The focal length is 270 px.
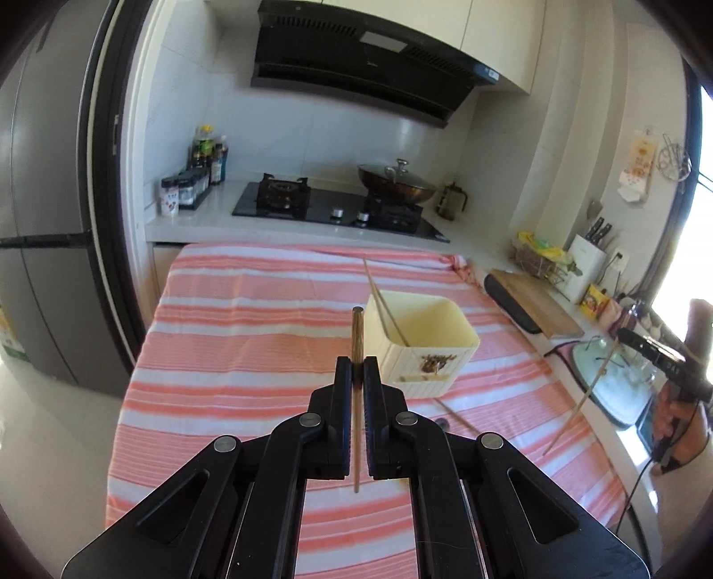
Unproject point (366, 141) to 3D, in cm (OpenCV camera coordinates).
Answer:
(5.8, -71.3, 114.5)

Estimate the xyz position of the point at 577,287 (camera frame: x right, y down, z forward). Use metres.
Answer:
(0.887, -0.028, 0.829)

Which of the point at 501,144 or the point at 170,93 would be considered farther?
the point at 501,144

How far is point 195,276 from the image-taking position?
1.827 feet

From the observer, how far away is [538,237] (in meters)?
1.009

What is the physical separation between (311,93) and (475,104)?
2.779 ft

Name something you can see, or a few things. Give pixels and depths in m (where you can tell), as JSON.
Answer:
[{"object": "cream utensil box", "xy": [424, 345]}, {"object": "striped cloth", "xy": [250, 321], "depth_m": 0.488}]

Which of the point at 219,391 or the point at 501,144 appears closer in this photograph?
the point at 219,391

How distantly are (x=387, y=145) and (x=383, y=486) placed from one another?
51.68 inches

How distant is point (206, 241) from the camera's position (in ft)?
2.165

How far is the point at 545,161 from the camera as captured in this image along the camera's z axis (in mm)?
833

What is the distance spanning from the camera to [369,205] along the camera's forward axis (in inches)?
42.68

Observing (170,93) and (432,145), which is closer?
(170,93)

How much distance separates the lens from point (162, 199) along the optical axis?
61.4 centimetres

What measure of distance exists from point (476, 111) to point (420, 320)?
129.2cm

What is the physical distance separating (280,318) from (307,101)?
3.284 feet

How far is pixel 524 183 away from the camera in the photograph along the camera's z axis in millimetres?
886

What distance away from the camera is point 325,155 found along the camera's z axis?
1146 millimetres
